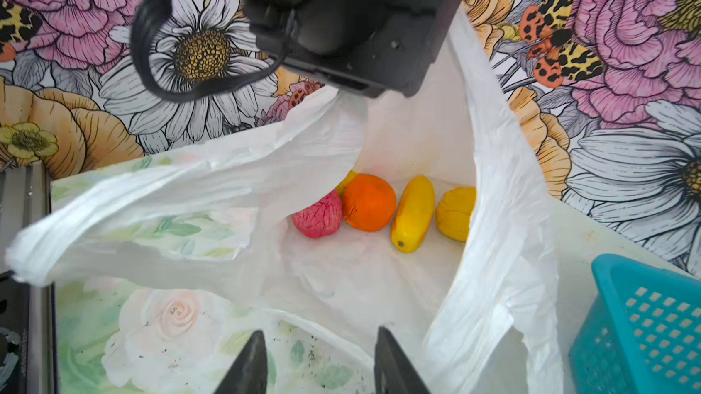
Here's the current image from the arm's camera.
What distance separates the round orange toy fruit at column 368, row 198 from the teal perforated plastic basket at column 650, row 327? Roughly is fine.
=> About 30 centimeters.
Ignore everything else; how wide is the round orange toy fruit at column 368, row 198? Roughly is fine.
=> About 7 centimeters.
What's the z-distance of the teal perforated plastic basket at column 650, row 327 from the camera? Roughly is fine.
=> About 27 centimeters.
